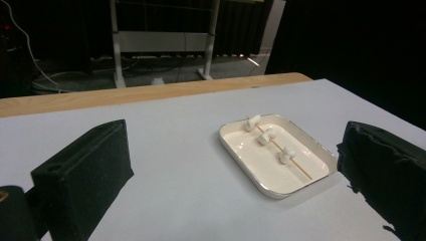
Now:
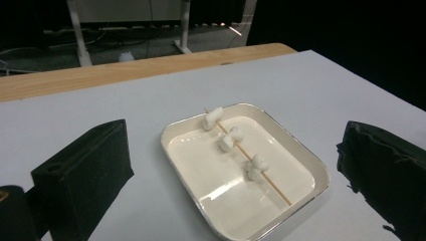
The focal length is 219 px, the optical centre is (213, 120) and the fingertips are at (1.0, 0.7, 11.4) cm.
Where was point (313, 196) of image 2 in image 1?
[328, 175]
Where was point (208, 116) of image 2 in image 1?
[250, 120]
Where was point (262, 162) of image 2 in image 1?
[291, 150]
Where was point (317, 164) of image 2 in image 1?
[330, 156]
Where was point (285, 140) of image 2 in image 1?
[306, 140]
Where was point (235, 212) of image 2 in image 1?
[273, 181]
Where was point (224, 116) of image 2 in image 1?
[260, 122]
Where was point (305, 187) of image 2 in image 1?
[322, 171]
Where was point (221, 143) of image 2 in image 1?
[260, 138]
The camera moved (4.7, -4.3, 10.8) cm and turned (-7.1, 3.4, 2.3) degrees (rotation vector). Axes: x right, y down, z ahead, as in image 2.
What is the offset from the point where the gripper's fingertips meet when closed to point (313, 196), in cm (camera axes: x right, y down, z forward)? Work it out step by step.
Same point in image 1: (328, 175)
Lens distortion: small
Corrected for the turn = (328, 175) rotated by (7.1, -3.4, -2.3) degrees = (311, 142)
Disparity in y = 142 - 196 = -54 px
Pixels from centre = 142 - 120 = 22 px
Depth = (focal length * move down - pixels from centre * move ahead) / disparity = (219 * (-4.3) - 22 * 10.8) / (-54) = (-941.7 - 237.6) / (-54) = -1179.3 / (-54) = 21.8 cm
Right of the camera: about 10.2 cm
Down from the camera: about 7.6 cm
Offset = (right, down, depth) - fingertips = (10.2, 7.6, 21.8) - (1.0, 0.7, 11.4) = (9.2, 6.9, 10.4) cm
Would closing now pinch that exact spot? no
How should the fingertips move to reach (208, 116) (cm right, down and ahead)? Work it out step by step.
Same point in image 1: (250, 120)
Lens distortion: small
Corrected for the turn = (250, 120) rotated by (7.1, -3.4, -2.3) degrees = (236, 92)
Disparity in x = 236 - 208 = 28 px
Pixels from centre = 236 - 213 = 23 px
Depth = (focal length * move right - pixels from centre * move ahead) / disparity = (219 * 4.7 - 23 * 10.8) / 28 = (1029.3 - 248.4) / 28 = 780.9 / 28 = 27.9 cm
Right of the camera = (x - centre x) * depth / focal length = (208 - 213) * 27.9 / 219 = -0.6 cm
Down from the camera = (y - centre y) * depth / focal length = (116 - 120) * 27.9 / 219 = -0.5 cm
Offset = (right, down, depth) - fingertips = (-0.6, -0.5, 27.9) - (1.0, 0.7, 11.4) = (-1.6, -1.2, 16.5) cm
Would closing now pinch that exact spot? no
